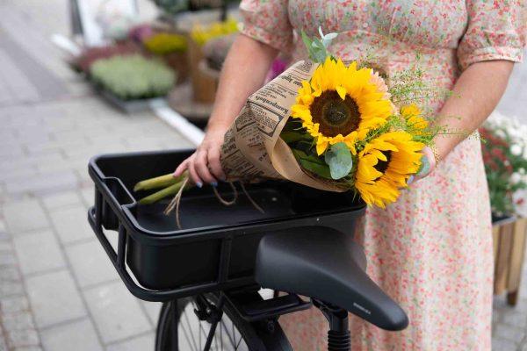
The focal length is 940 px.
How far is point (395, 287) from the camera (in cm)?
174.3
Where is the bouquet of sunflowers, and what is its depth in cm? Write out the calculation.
Location: (326, 131)
Opposite edges: (139, 183), (423, 118)
Size in pixels = √((423 - 139)² + (183 - 118)²) = 291 px
Actual size ≈ 40.8 cm
Depth = focal length · actual size / size in pixels = 940 · 40.8 / 291 = 131.8 cm
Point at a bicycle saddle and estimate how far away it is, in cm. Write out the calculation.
Location: (325, 272)
Opposite edges: (262, 240), (407, 319)
Size in pixels = √((407 - 262)² + (319 - 240)²) = 165 px
Actual size ≈ 22.7 cm
Depth = focal length · actual size / size in pixels = 940 · 22.7 / 165 = 129.3 cm
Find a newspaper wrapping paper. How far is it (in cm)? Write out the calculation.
Location: (263, 134)
Opposite edges: (256, 180), (296, 62)
Size in pixels = √((296 - 256)² + (180 - 62)²) = 125 px
Actual size ≈ 17.7 cm
Depth = focal length · actual size / size in pixels = 940 · 17.7 / 125 = 133.1 cm
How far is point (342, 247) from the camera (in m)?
1.332
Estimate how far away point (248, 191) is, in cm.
165.1
